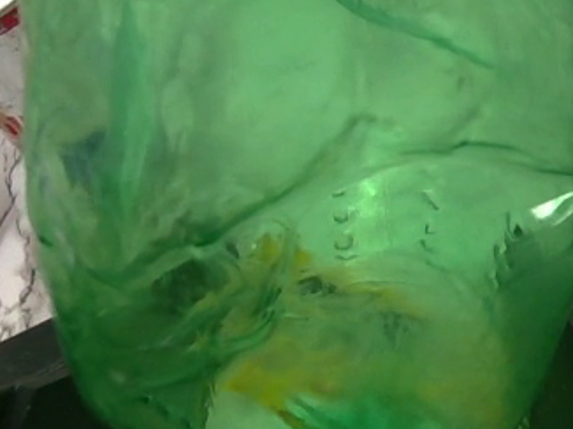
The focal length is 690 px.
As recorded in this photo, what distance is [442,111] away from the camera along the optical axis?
0.08 meters

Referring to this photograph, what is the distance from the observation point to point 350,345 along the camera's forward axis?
0.08 meters

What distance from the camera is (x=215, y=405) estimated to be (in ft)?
0.28

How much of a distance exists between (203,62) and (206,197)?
0.049ft

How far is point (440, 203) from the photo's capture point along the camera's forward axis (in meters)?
0.08

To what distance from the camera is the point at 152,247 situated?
0.08m

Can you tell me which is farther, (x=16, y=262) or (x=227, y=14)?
(x=16, y=262)

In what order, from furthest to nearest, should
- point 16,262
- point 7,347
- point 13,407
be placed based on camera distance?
point 16,262
point 7,347
point 13,407

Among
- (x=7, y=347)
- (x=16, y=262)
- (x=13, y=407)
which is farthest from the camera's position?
(x=16, y=262)

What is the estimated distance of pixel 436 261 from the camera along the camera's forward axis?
7.9 cm

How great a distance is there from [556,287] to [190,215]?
0.153 ft

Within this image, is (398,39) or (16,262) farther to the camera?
(16,262)

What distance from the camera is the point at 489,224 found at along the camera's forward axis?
3.10 inches

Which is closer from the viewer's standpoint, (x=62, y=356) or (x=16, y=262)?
(x=62, y=356)

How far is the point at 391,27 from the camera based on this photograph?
0.07 metres

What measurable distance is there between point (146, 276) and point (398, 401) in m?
0.03

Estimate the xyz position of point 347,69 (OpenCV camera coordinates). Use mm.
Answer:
(7, -16, 75)

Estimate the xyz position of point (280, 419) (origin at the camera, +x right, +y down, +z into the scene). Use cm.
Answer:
(0.0, 2.4, 8.5)

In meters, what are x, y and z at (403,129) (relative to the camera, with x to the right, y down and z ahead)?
(0.013, -0.010, 0.076)

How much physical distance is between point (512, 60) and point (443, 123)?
0.01 meters

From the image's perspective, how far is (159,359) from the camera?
8.2cm

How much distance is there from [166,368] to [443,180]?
38mm

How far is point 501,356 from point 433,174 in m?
0.03
